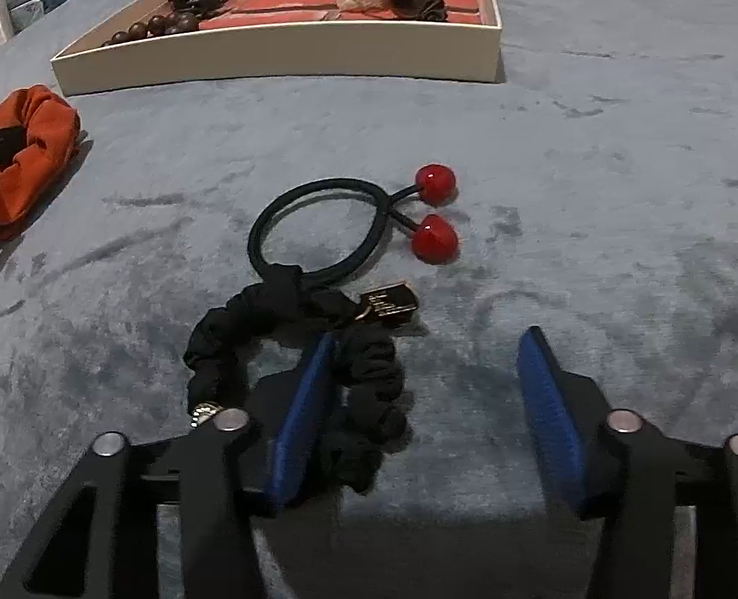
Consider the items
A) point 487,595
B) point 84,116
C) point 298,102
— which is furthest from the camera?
point 84,116

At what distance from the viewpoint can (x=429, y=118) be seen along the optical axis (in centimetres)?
19.4

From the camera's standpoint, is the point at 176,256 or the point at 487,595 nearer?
the point at 487,595

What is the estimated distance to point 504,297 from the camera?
13.8 centimetres

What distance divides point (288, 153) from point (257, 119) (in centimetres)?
3.8

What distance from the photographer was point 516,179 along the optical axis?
0.169m

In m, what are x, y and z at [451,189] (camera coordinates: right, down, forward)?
(0.031, -0.042, 0.160)

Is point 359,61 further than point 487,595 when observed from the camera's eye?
Yes

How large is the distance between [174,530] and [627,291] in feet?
0.537

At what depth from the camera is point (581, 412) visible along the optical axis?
0.259 feet

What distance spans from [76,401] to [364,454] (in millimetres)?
99

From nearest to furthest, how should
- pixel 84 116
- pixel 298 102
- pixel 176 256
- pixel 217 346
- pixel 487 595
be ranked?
pixel 487 595, pixel 217 346, pixel 176 256, pixel 298 102, pixel 84 116

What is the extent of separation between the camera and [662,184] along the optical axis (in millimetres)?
159

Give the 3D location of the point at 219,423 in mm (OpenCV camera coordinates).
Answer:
(-30, 25, 80)

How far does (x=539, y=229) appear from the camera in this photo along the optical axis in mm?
152

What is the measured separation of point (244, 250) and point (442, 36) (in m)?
0.153

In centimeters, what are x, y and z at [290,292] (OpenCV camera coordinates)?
(-2.3, -0.2, 12.3)

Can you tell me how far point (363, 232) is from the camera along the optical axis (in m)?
0.154

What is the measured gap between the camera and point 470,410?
119 mm

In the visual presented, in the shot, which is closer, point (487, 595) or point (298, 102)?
point (487, 595)

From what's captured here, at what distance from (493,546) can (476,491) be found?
0.055 ft

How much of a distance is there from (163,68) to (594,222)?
0.876 feet

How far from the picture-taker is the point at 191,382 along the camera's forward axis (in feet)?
0.373
